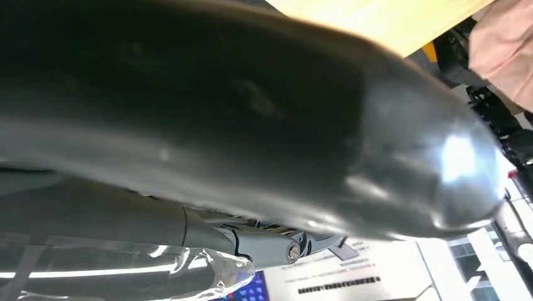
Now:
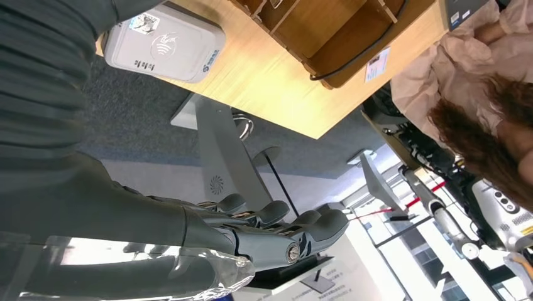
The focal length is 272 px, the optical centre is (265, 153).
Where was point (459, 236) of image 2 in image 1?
[519, 234]
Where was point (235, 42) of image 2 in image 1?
out of view
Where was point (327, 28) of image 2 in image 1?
out of view
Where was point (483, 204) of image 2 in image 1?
out of view
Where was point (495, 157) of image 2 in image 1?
out of view
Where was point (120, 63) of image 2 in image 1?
out of view
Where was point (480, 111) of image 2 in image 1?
out of view
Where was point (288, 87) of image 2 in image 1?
out of view
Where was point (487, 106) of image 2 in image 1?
out of view
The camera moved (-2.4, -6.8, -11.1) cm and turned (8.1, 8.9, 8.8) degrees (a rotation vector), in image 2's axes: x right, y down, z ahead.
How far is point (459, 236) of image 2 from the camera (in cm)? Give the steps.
In image 1: (519, 234)
Lens distortion: small
Corrected for the turn = (519, 234) rotated by (-8.1, -8.9, -8.8) degrees = (468, 230)
Shift in x = 468 - 459 = 9 px, too small to triangulate
Depth by eye: about 160.7 cm
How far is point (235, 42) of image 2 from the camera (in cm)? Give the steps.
In image 1: out of view, so can't triangulate
Depth by eye: about 38.8 cm
